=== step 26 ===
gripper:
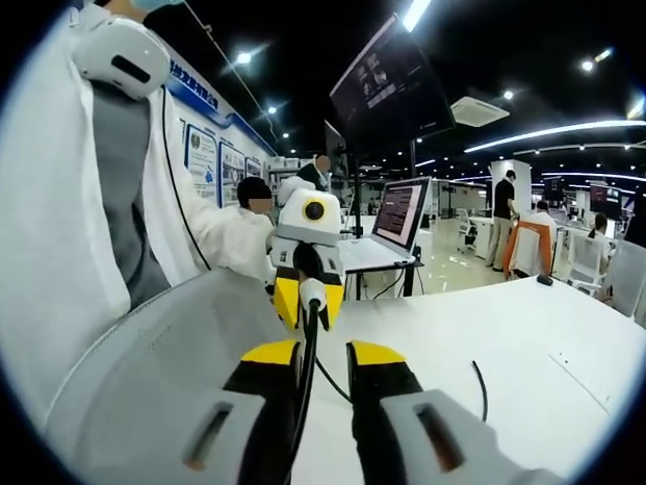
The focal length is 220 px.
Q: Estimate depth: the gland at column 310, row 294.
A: Looking through the camera, the gland at column 310, row 294 is about 16.9cm away.
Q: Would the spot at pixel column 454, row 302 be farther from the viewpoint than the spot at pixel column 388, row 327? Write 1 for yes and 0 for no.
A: 1
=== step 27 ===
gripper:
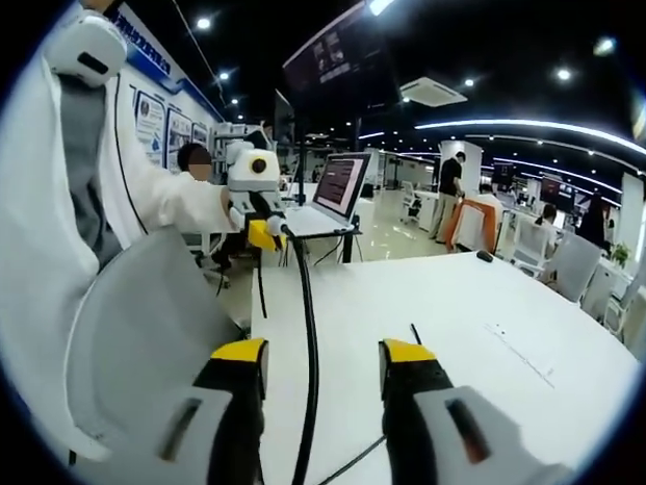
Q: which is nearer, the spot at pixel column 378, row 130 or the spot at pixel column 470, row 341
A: Of the spot at pixel column 378, row 130 and the spot at pixel column 470, row 341, nearest the camera position is the spot at pixel column 470, row 341.
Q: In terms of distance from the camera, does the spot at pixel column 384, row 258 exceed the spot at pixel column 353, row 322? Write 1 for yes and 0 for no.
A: 1
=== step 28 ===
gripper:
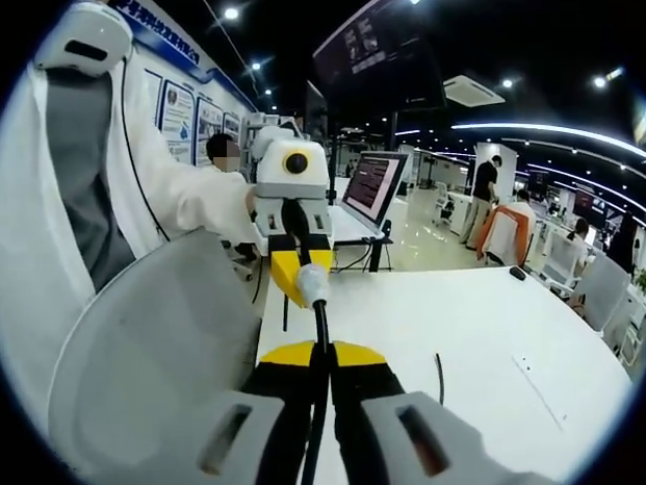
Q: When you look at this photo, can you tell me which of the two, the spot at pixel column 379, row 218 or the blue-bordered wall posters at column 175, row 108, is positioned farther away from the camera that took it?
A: Of the pair the spot at pixel column 379, row 218 and the blue-bordered wall posters at column 175, row 108, the one farther out is the blue-bordered wall posters at column 175, row 108.
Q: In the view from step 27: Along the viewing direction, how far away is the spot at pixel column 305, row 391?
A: The spot at pixel column 305, row 391 appears at a camera distance of 30.1cm.
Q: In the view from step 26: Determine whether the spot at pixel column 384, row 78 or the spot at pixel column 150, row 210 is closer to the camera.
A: Between the spot at pixel column 150, row 210 and the spot at pixel column 384, row 78, the nearer to the camera turns out to be the spot at pixel column 150, row 210.
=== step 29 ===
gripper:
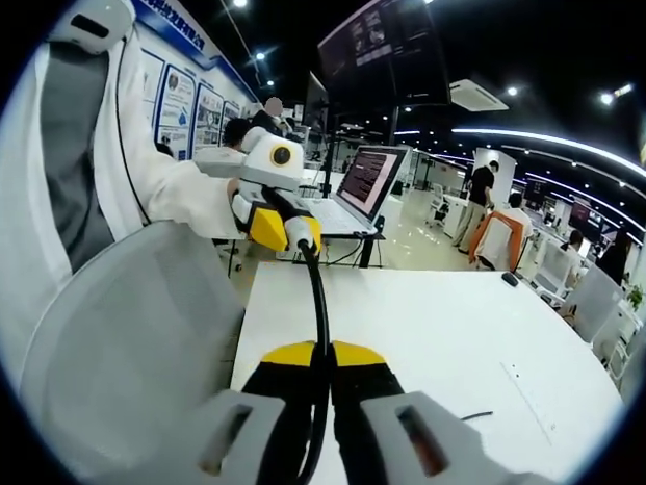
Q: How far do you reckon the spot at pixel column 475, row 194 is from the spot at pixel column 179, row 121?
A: A straight line from the spot at pixel column 475, row 194 to the spot at pixel column 179, row 121 would be 401.0cm long.
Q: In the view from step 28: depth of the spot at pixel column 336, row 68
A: Looking through the camera, the spot at pixel column 336, row 68 is about 59.3cm away.
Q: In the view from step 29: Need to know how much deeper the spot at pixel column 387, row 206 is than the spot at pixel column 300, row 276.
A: Depth-wise, the spot at pixel column 387, row 206 exceeds the spot at pixel column 300, row 276 by 140.3cm.
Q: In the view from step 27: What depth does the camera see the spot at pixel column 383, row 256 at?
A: Seen from the camera, the spot at pixel column 383, row 256 lies at a depth of 279.3cm.
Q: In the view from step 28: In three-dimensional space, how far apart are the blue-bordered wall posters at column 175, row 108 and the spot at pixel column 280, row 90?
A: The Euclidean distance from the blue-bordered wall posters at column 175, row 108 to the spot at pixel column 280, row 90 measures 295.7cm.
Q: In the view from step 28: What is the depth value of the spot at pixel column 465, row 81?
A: The camera is separated from the spot at pixel column 465, row 81 by 176.4cm.
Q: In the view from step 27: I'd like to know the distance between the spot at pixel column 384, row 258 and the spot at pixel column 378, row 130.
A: The actual distance between the spot at pixel column 384, row 258 and the spot at pixel column 378, row 130 is close to 372.8cm.
